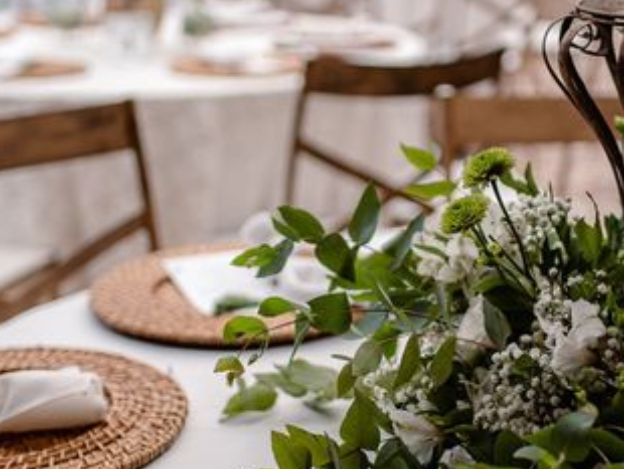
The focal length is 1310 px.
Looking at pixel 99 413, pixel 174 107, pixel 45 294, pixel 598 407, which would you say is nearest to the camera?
pixel 598 407

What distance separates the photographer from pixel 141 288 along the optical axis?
1.64 meters

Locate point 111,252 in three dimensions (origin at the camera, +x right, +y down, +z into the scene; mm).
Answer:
(-454, 42, 3005)

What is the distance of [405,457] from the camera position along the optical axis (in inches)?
40.6

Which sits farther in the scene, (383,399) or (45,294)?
(45,294)

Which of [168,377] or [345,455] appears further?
[168,377]

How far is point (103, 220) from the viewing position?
2884mm

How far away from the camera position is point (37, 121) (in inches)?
80.0

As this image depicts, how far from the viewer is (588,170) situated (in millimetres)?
5197

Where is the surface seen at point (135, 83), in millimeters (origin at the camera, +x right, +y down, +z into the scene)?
(-396, -340, 2993)

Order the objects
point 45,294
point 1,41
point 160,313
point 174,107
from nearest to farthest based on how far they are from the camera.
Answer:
point 160,313 → point 45,294 → point 174,107 → point 1,41

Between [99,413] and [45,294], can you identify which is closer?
[99,413]

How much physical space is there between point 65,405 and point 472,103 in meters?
1.20

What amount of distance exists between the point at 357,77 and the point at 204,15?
1.11 meters

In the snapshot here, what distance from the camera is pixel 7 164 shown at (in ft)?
6.68

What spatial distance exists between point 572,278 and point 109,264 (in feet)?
7.01

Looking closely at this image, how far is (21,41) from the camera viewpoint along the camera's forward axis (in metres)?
3.64

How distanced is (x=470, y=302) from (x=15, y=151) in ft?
3.75

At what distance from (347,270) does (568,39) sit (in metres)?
0.27

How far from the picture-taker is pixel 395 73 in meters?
2.51

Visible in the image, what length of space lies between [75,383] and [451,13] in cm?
462

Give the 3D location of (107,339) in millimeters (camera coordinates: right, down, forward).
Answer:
(-234, 120, 1517)

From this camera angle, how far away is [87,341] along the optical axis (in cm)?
151
